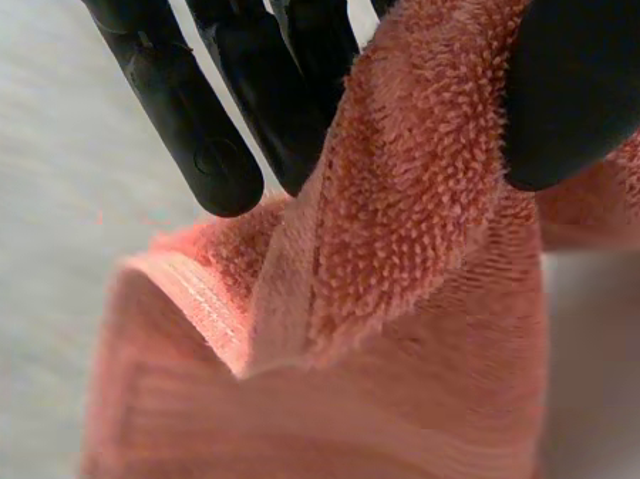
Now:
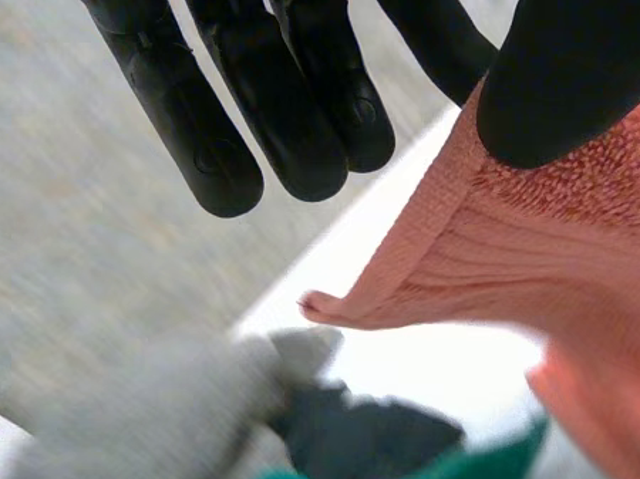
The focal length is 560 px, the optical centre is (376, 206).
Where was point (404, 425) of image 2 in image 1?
out of view
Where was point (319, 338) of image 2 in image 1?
out of view
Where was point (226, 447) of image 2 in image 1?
out of view
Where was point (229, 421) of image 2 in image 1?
out of view
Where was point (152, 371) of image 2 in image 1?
out of view
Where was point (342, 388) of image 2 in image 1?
out of view
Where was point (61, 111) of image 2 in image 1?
out of view
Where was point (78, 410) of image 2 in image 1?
out of view
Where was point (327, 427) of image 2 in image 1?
out of view
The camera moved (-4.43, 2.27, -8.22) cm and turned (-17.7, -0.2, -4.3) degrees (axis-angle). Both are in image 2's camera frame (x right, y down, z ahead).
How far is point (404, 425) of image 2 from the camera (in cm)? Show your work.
Same point in image 1: out of view, so can't triangulate
Depth ≈ 34.5 cm
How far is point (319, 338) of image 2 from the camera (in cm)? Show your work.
Same point in image 1: out of view, so can't triangulate
Depth ≈ 48.2 cm
